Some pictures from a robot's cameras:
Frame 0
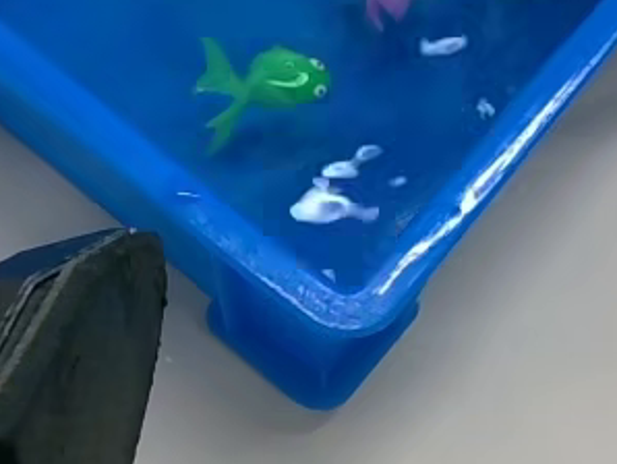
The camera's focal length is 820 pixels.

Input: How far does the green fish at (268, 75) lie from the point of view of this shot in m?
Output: 0.24 m
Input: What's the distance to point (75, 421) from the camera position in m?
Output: 0.07 m
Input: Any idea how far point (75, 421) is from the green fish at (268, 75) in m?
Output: 0.18 m
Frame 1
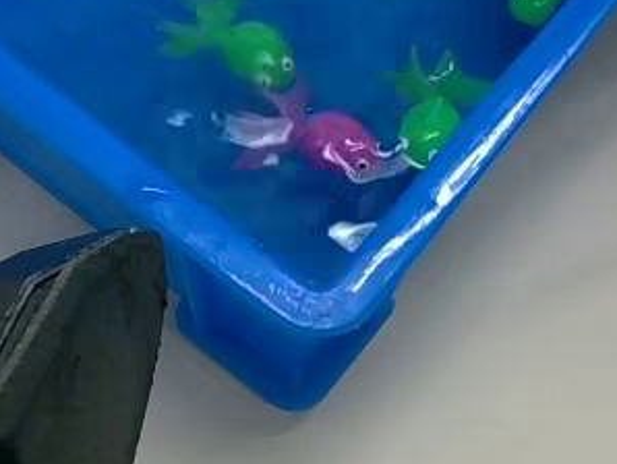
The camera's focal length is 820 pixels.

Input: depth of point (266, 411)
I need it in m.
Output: 0.22 m
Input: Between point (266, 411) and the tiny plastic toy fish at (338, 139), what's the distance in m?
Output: 0.08 m
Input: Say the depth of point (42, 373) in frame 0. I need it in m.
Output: 0.07 m
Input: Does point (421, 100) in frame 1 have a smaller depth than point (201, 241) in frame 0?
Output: No
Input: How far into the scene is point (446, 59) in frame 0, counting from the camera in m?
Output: 0.26 m
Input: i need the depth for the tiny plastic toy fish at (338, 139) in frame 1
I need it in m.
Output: 0.23 m
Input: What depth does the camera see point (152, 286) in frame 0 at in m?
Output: 0.10 m
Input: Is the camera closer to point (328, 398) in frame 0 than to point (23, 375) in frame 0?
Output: No
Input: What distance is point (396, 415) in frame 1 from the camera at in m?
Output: 0.22 m
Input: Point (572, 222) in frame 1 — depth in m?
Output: 0.25 m
